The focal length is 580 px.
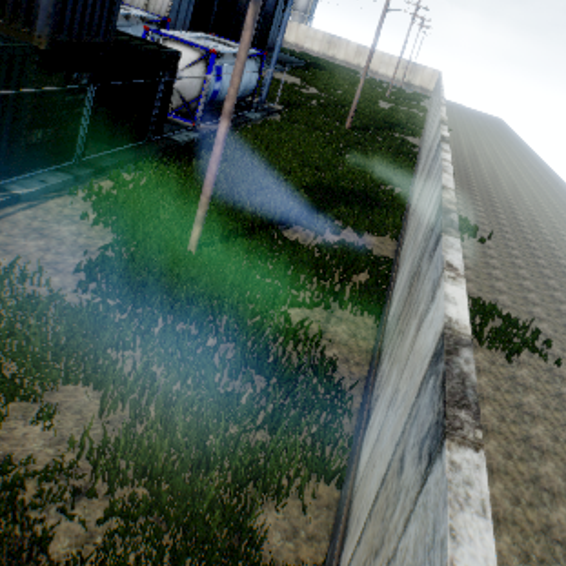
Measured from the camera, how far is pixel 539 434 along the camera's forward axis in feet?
34.3

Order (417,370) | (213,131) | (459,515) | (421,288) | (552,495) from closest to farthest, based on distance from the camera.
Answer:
(459,515) → (417,370) → (421,288) → (552,495) → (213,131)

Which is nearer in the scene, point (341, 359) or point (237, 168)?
point (341, 359)

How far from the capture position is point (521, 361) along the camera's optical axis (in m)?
12.8

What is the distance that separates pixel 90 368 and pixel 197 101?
52.5 feet

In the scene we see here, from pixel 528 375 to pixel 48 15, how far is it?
12684mm

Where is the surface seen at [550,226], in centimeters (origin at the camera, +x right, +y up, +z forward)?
(1240, 261, 2547)

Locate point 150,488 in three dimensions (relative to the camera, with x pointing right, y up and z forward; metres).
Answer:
(-1.45, -2.28, 7.37)

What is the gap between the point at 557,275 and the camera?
751 inches

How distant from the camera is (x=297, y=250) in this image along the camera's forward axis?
14253 millimetres

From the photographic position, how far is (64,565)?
20.6 feet

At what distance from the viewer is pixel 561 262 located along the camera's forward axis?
2060cm

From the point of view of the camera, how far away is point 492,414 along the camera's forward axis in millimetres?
10634

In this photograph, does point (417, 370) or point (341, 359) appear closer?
point (417, 370)

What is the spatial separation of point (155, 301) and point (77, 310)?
1247 millimetres

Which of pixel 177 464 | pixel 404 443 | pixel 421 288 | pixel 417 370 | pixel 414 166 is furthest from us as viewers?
pixel 414 166

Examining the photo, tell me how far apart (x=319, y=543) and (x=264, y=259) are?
7.10 m

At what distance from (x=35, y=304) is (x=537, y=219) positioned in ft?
75.3

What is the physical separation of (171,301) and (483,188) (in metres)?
22.6

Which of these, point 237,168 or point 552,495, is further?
point 237,168

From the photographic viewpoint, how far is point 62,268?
36.9ft

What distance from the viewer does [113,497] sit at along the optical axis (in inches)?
270

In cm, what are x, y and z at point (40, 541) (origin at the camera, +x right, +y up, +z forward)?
(-230, -245, 654)
